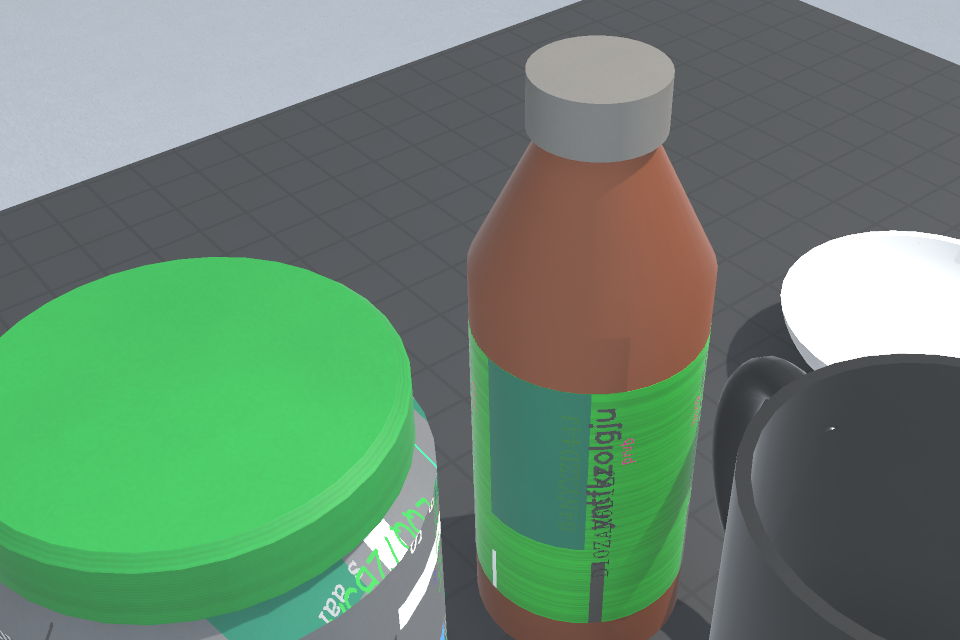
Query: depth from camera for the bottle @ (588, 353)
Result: About 25.7 cm.
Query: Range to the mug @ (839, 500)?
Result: About 28.1 cm.
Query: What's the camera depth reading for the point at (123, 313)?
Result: About 20.8 cm.
